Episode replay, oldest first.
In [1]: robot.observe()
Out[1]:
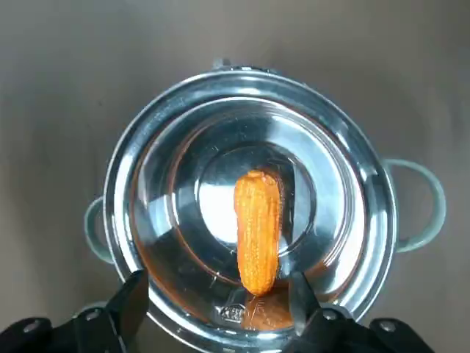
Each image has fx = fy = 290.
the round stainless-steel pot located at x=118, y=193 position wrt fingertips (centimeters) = 9.8 left; 2.9 up; 10.2 forward
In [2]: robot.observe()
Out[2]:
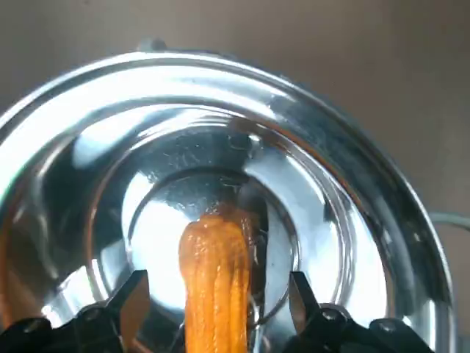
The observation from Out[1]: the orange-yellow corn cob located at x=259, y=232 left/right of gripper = right
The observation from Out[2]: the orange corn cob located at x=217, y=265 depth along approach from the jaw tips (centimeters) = 1.4
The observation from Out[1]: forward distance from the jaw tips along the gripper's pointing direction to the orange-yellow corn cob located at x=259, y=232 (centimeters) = 11.8
